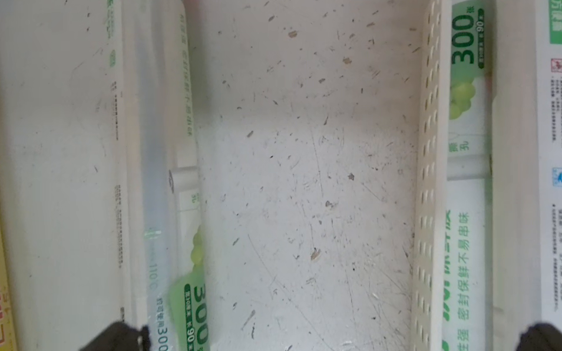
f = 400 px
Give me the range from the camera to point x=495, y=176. 0.209 metres.
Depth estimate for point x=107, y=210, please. Roughly 0.294 metres.
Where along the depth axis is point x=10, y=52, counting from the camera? Approximately 0.307 metres.
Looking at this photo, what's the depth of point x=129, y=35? Depth: 0.249 metres.
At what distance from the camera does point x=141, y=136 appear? It's roughly 0.245 metres from the lens.
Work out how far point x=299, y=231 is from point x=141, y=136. Looks like 0.116 metres.
